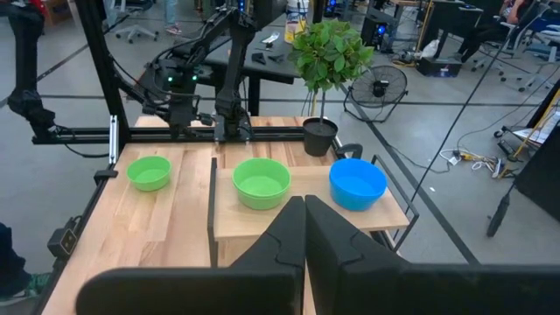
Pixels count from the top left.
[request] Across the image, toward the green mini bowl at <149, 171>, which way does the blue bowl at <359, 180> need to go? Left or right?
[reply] left
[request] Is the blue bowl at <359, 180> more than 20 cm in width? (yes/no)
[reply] no
